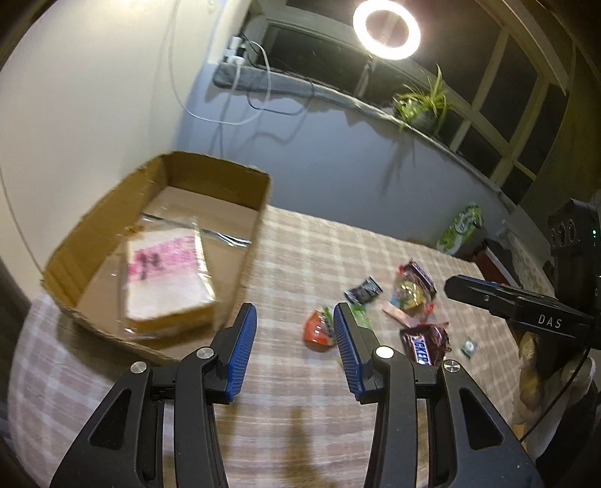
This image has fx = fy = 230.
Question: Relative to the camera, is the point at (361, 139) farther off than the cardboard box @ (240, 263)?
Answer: yes

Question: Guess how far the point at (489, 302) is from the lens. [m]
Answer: 0.122

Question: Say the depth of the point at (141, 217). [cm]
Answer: 25.0

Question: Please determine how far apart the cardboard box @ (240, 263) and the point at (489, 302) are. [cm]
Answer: 24.6

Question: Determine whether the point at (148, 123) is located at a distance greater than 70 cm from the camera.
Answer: no

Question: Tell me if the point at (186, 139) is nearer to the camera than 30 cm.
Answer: no

